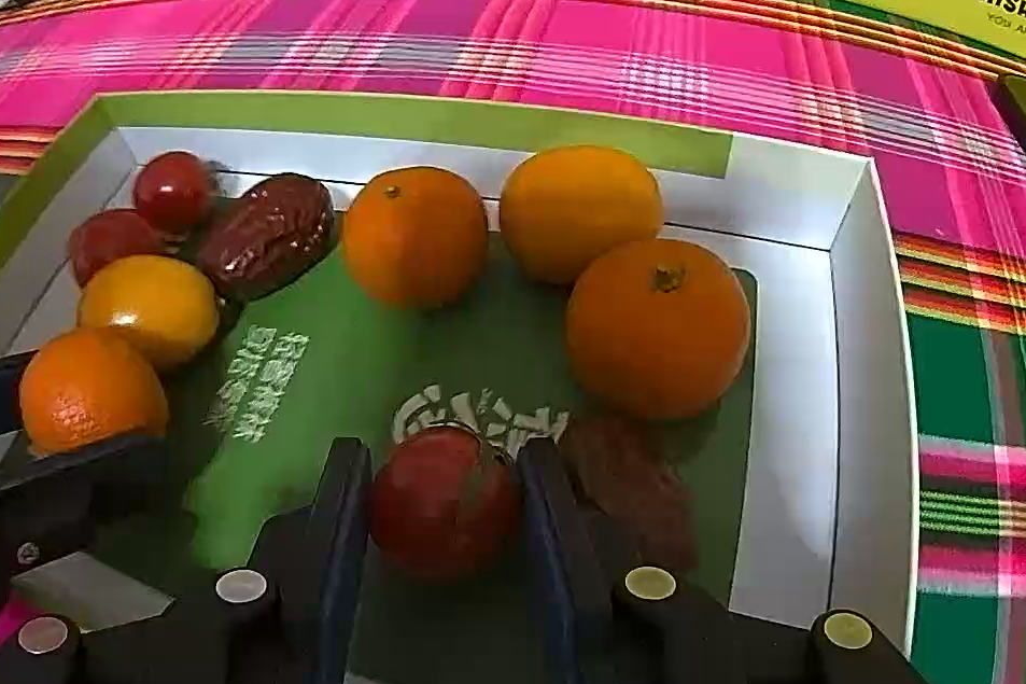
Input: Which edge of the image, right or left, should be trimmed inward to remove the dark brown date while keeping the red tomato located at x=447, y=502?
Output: right
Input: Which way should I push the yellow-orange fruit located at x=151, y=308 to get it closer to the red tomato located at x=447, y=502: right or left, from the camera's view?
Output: right
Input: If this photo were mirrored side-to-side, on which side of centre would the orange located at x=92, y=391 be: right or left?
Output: right
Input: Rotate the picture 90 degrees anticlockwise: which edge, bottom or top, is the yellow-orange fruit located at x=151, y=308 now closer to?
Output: bottom
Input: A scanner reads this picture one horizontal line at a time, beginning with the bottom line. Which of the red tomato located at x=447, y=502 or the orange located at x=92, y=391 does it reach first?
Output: the red tomato
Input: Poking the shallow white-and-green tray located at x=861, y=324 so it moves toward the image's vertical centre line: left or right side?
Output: right
